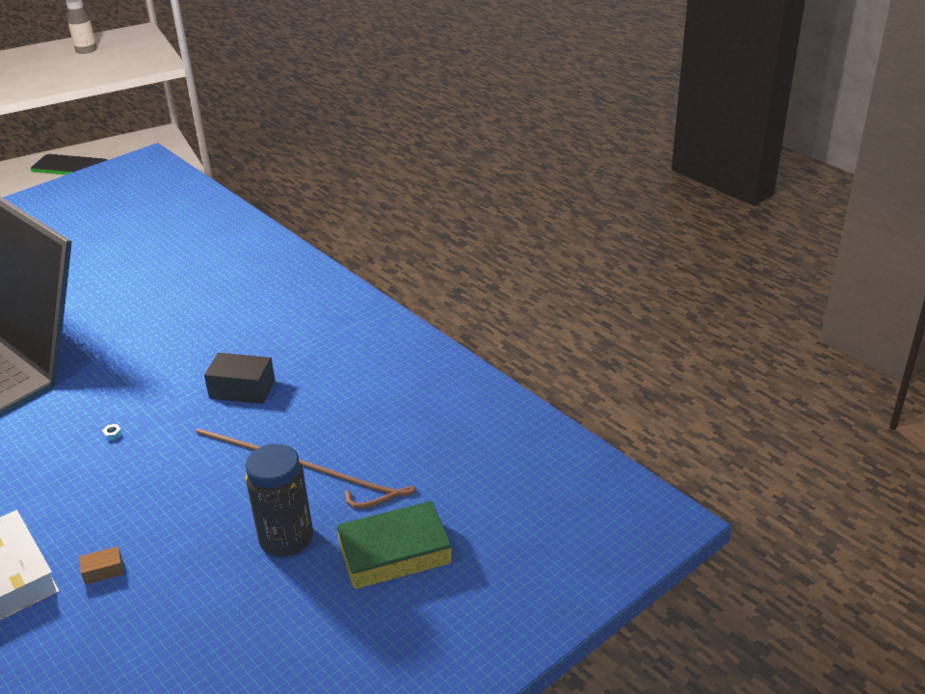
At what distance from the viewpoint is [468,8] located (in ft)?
14.291

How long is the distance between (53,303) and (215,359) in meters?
0.223

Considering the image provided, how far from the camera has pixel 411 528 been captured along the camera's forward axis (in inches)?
46.67

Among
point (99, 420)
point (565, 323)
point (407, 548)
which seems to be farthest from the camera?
point (565, 323)

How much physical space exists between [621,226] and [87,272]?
1.646 meters

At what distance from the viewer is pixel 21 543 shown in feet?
3.892

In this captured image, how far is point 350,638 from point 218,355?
1.585ft

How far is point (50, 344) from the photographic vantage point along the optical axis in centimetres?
143.5

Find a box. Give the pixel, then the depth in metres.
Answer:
(240, 378), 1.393 metres

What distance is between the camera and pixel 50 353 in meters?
1.439

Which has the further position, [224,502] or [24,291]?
[24,291]

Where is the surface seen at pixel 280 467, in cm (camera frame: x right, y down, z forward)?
(-19.1, 12.7, 113.8)

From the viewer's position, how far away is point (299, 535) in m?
1.184

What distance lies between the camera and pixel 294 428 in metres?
1.373

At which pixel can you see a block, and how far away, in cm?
[101, 565], 117.3 cm

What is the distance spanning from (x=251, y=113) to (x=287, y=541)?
268.6 centimetres

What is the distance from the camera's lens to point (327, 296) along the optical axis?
5.282 feet

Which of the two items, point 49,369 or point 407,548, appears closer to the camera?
point 407,548

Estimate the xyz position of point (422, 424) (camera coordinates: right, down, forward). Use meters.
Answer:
(-0.051, 0.098, 1.371)
